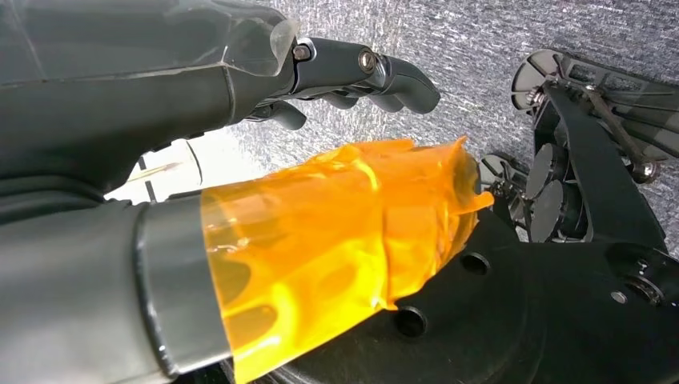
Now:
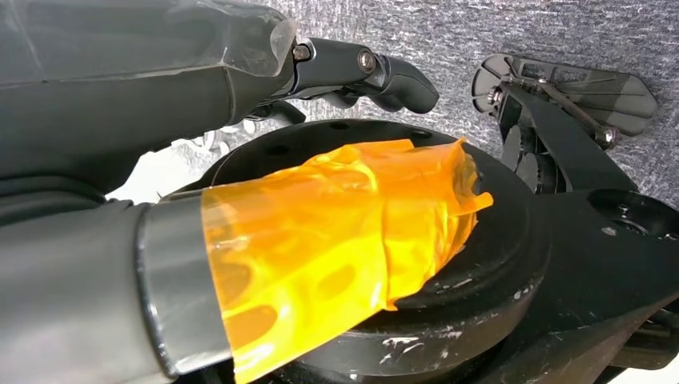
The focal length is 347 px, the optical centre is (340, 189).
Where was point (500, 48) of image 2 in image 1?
[551, 42]
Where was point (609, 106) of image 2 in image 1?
[660, 123]
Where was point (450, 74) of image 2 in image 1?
[492, 64]
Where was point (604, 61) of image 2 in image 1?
[666, 71]
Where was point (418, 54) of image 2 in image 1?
[461, 38]
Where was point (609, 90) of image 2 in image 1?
[664, 106]
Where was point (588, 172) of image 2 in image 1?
[614, 214]
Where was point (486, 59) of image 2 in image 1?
[533, 54]
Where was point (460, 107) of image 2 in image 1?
[497, 100]
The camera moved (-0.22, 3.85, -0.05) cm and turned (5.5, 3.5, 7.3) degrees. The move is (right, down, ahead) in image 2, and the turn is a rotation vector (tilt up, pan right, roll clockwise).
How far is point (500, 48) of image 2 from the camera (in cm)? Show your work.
Match in image 1: (551, 42)
Lens distortion: small
Corrected for the turn = (551, 42) rotated by (-5.5, -3.5, -7.3) degrees = (499, 62)
Parallax in y = 62 - 48 = 14 px
Pixels from centre = 62 - 189 = -127 px
Depth = (focal length * move down - pixels from centre * move ahead) / parallax = (347 * 3.85 - (-127) * (-0.05)) / 14 = (1335.95 - 6.35) / 14 = 1329.6 / 14 = 95.0 cm
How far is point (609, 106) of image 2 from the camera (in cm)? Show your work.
Match in image 1: (660, 123)
Lens distortion: small
Corrected for the turn = (660, 123) rotated by (-5.5, -3.5, -7.3) degrees = (610, 123)
Parallax in y = 123 - 106 = 17 px
Pixels from centre = 123 - 189 = -66 px
Depth = (focal length * move down - pixels from centre * move ahead) / parallax = (347 * 3.85 - (-66) * (-0.05)) / 17 = (1335.95 - 3.3) / 17 = 1332.65 / 17 = 78.4 cm
